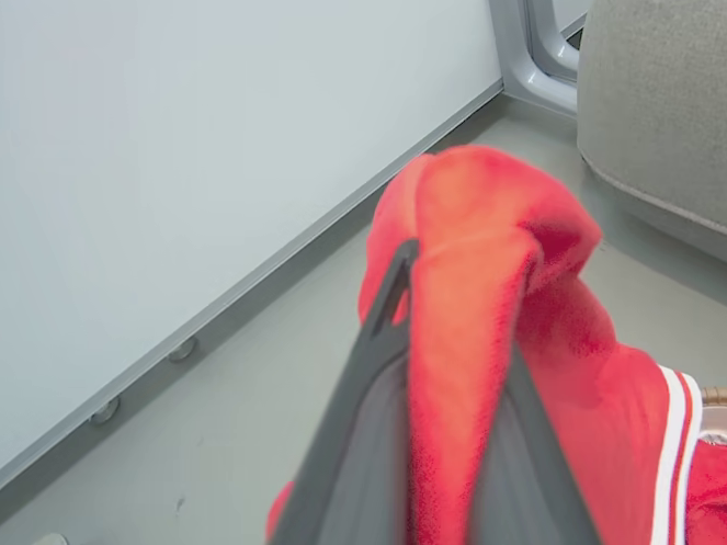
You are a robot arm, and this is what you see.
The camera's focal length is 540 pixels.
Operator: Please compute the straight-line distance between the surface at [277, 30] and the surface at [514, 33]. (Unit: millimeters)
Robot: 340 millimetres
Operator: Tell me the distance from the viewpoint to the surface at [202, 79]. (Unit: millimeters)
Robot: 493 millimetres
Operator: Estimate the distance that separates the surface at [144, 301] and the surface at [93, 110]. (Unit: millimeters)
Robot: 203 millimetres
Operator: Less than 300 millimetres between the lens and the surface at [514, 33]?
Robot: no
Operator: Using depth, how far is the surface at [283, 70] from the surface at [202, 79]? (Unit: millimeters)
Robot: 83 millimetres
